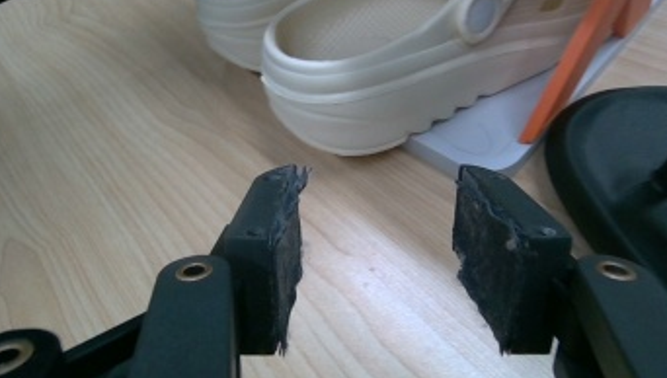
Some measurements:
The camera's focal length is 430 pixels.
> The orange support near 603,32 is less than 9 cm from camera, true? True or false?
False.
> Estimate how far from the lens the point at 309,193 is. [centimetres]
It's about 22.8 cm away.
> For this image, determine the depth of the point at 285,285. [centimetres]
I'd estimate 8.2 cm.
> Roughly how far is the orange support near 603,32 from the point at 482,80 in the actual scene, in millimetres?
Best guess: 58 mm.
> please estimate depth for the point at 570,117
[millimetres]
That's 201 mm.
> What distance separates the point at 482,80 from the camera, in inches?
About 8.5 in.
